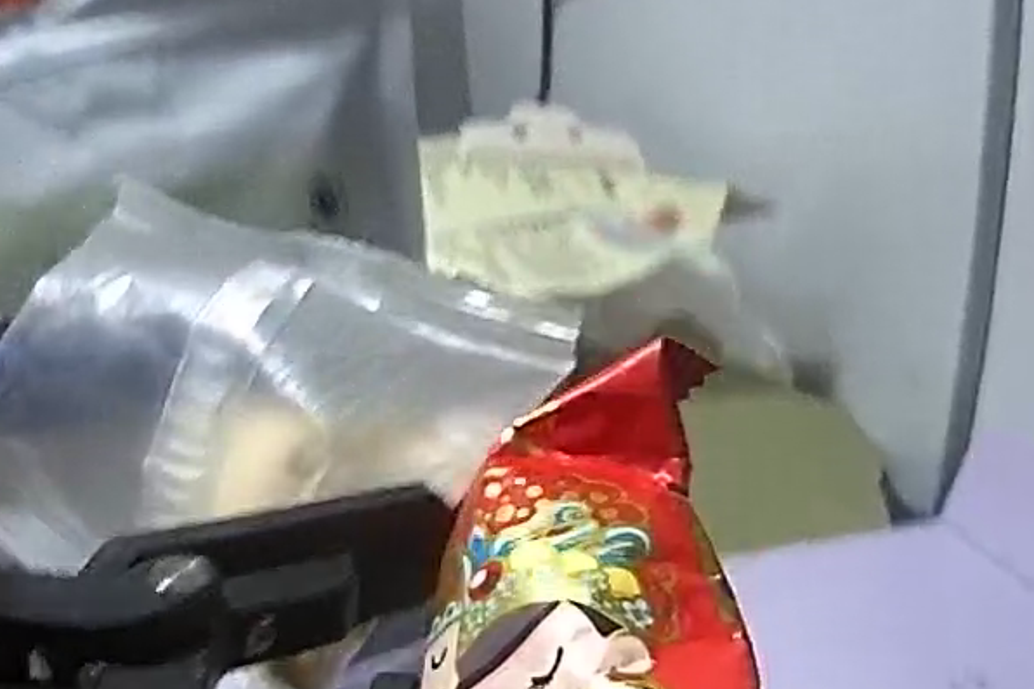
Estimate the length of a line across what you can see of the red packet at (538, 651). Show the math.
True size ≈ 3.2 cm
Endpoints: (424, 673), (738, 615)
Apparent size = √((738 − 424)² + (673 − 615)²) = 319 px
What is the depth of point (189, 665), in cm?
10.1
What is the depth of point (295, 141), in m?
0.28
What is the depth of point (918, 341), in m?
0.48
